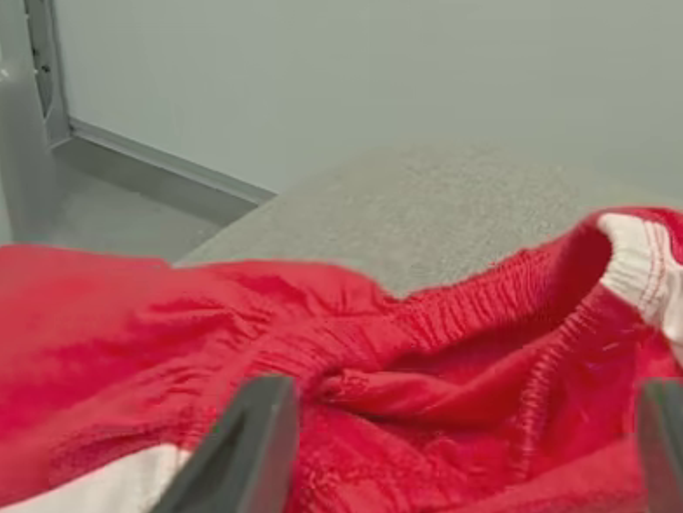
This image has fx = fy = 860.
### is the camera less than 10 in away from the garment @ column 21, row 358
yes

### Along the viewing direction, how far away is the grey upright post @ column 13, row 25?
27.0 in

### Which sits further from the lens, the spot at column 28, row 362 or the spot at column 462, row 201?
the spot at column 462, row 201

### Give the depth of the spot at column 570, row 105 relative to the camera.
27.6 in

### How far from the camera would you say the spot at column 680, row 98 is?
25.7 in

### what's the real distance the garment @ column 21, row 358 to the spot at column 462, row 201
8.5 in

### i need the depth for the spot at column 70, row 77
38.1 in

### How far is the grey upright post @ column 13, row 25 away from the spot at column 680, row 98?
20.0 in

